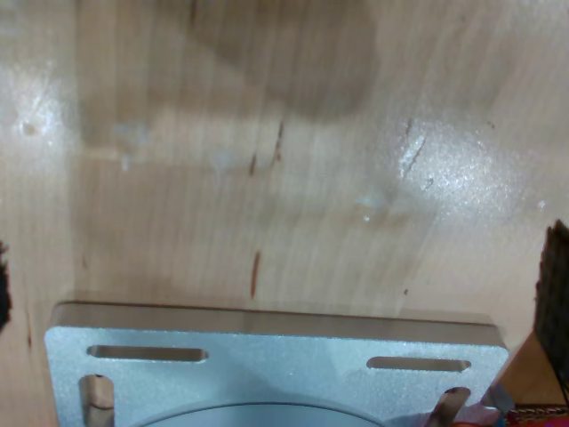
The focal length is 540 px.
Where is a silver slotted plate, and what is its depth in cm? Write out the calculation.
Location: (295, 365)
Opposite edges: (49, 364), (498, 371)
Span in pixels = sqrt((498 - 49)**2 + (371 - 364)**2) = 449 px
Actual span ~ 10.9 cm
Depth = focal length * actual span / span in pixels = 540 * 10.9 / 449 = 13.1 cm
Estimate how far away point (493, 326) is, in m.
0.14
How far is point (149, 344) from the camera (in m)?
0.12
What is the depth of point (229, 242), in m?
0.12
